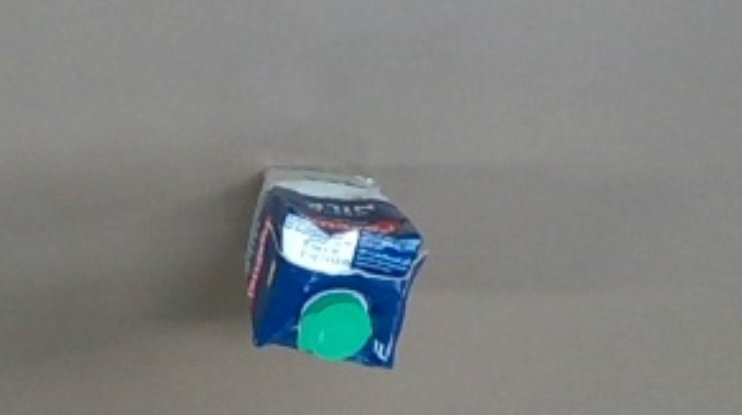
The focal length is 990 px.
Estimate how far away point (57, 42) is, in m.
0.64
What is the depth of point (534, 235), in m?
0.66
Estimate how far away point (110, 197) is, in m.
0.65
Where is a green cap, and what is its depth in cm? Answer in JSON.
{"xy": [337, 327], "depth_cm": 44.9}
